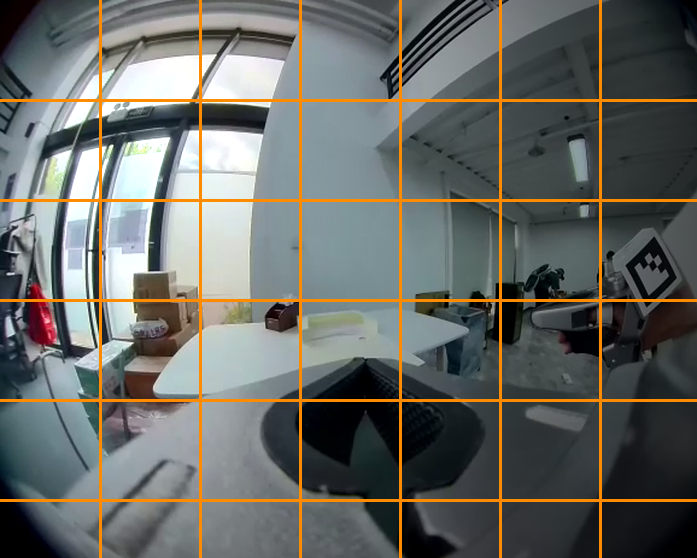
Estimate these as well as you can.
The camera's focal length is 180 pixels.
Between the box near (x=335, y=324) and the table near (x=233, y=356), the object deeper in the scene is the box.
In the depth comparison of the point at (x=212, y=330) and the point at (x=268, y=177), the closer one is the point at (x=212, y=330).
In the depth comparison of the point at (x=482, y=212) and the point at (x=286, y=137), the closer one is the point at (x=286, y=137).
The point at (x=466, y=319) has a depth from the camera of 1.6 m.
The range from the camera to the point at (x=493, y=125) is 1.3 m.
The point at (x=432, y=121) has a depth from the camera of 1.5 m.
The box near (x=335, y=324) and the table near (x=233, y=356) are 0.5 m apart.
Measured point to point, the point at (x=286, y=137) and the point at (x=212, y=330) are 1.6 m apart.
